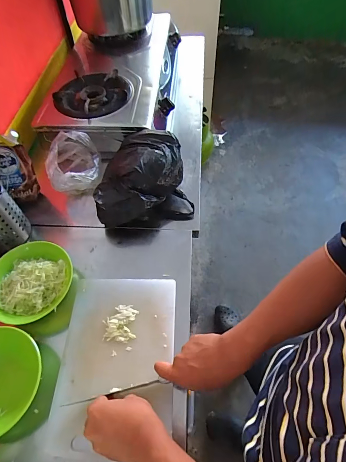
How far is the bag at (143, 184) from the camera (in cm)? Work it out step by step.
Edge pixels: (95, 204), (193, 204)
Real size ≈ 24.0 cm
Size in the image = 193 − 95 = 98 px
Focal length ≈ 290 px
Distance from the camera = focal length × real size ÷ size in the image = 290 × 24.0 ÷ 98 = 71.0 cm
